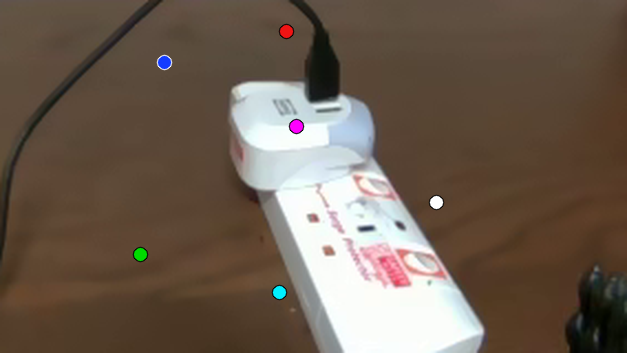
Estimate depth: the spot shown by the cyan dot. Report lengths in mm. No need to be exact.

The depth is 336 mm.

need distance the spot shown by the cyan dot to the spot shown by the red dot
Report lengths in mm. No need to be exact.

~274 mm

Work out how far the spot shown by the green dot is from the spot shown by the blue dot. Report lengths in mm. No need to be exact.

195 mm

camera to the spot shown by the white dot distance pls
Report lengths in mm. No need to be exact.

It's about 407 mm away.

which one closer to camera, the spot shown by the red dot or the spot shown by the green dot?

Closer: the spot shown by the green dot

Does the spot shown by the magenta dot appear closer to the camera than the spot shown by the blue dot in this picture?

yes

